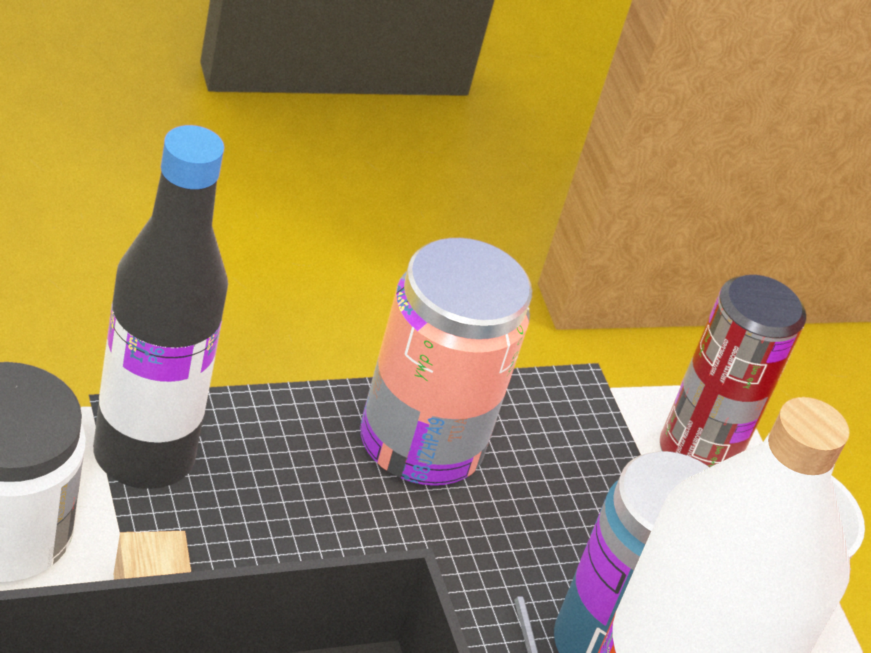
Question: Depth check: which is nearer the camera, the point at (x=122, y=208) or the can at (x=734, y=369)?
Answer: The can at (x=734, y=369)

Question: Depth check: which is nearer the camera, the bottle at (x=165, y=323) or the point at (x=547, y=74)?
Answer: The bottle at (x=165, y=323)

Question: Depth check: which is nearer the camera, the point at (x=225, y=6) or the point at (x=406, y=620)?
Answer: The point at (x=406, y=620)

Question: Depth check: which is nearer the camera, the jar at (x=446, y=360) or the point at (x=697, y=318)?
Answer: The jar at (x=446, y=360)

